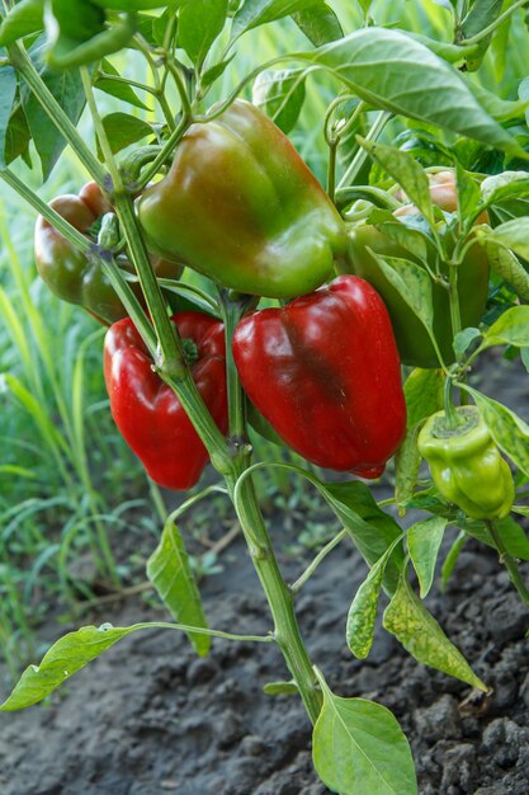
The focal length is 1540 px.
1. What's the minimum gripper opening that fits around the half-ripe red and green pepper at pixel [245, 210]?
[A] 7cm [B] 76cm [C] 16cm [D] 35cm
[A]
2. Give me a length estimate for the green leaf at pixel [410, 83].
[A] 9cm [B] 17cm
[A]
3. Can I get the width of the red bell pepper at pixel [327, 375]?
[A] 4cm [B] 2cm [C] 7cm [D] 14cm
[C]
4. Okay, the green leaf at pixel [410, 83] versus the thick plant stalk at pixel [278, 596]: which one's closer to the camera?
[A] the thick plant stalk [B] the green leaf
[B]
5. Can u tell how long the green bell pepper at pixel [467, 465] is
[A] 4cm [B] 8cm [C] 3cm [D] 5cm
[D]
